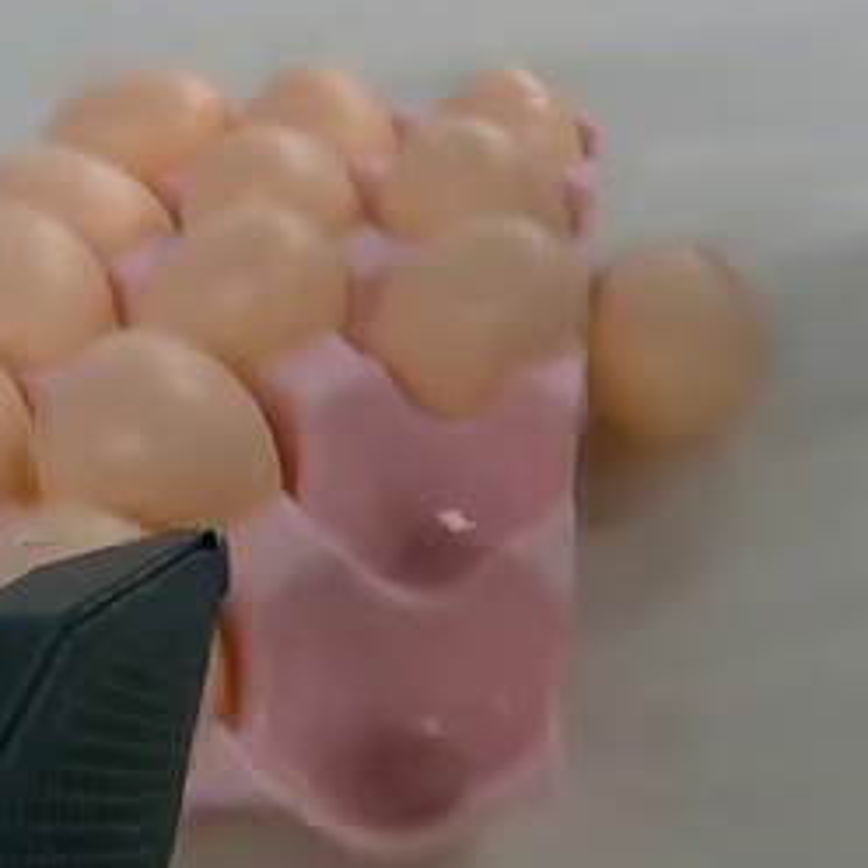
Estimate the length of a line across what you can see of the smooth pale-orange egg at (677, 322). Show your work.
Actual span ≈ 4.1 cm
Edge pixels: (677, 243), (677, 442)
Span in pixels = 442 - 243 = 199 px
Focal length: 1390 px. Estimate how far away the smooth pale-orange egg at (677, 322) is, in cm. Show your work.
Depth = focal length × actual span / span in pixels = 1390 × 4.1 / 199 = 28.6 cm
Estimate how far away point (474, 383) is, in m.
0.239
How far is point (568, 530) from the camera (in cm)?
23.1
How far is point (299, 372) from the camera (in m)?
0.236
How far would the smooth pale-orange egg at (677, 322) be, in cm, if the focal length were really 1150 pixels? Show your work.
Depth = focal length × actual span / span in pixels = 1150 × 4.1 / 199 = 23.7 cm
